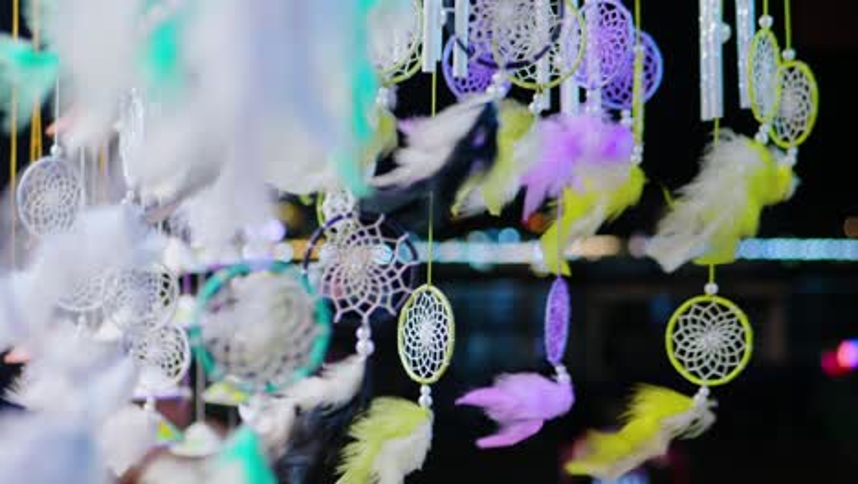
[INFO] the hanging ornament @ x=530, y=387_width: 1.9 inches
[INFO] longest side of the tassel @ x=721, y=204: 3.9 inches
[INFO] the tassel @ x=721, y=204 physical width: 2.0 inches
